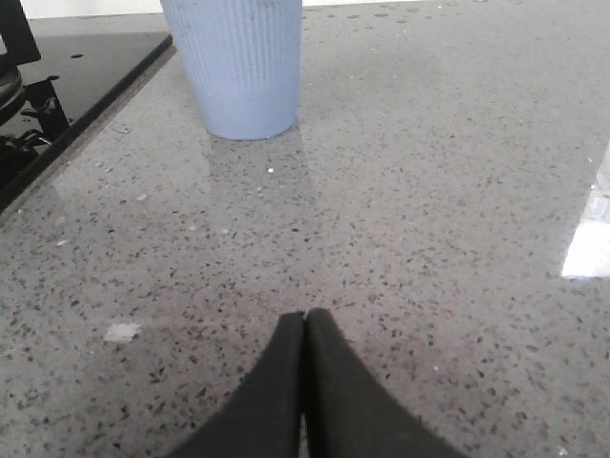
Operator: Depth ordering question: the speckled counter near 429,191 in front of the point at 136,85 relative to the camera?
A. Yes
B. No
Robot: A.
